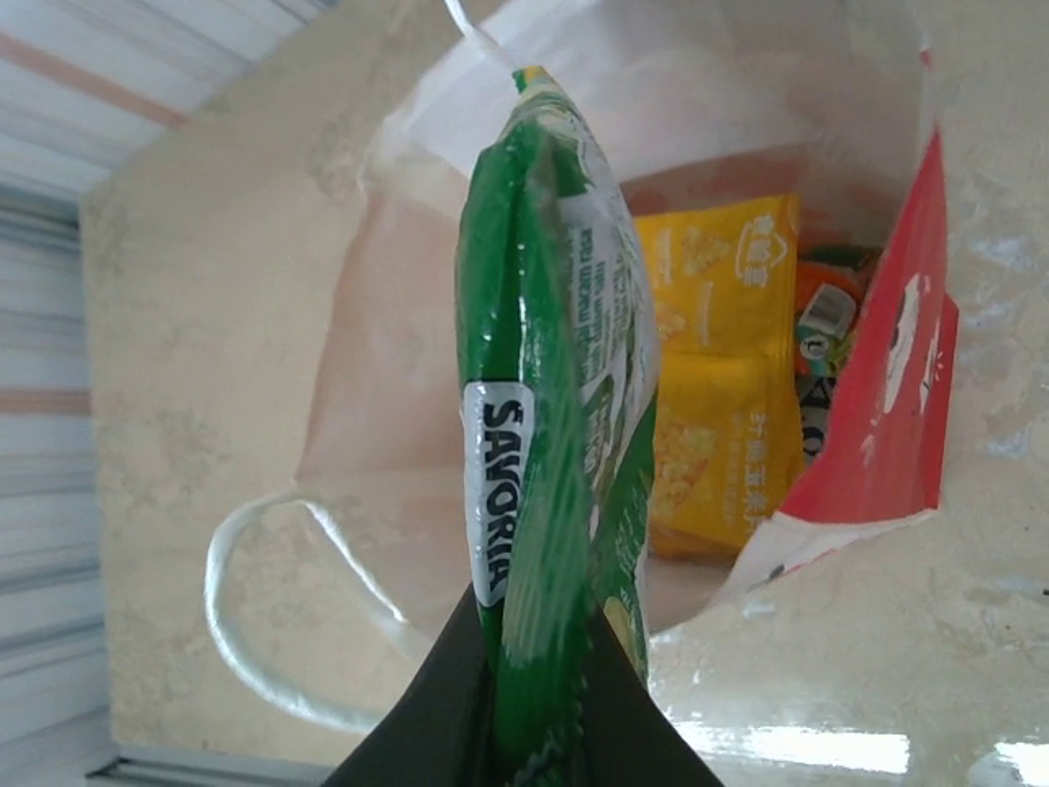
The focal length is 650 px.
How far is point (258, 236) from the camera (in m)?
0.665
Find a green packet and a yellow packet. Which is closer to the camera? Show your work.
Green packet: at (549, 377), depth: about 7.3 cm
Yellow packet: at (722, 377), depth: about 25.3 cm
Comparison: 7.3 < 25.3
Closer to the camera: green packet
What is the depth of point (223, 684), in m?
0.663
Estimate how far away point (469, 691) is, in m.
0.065
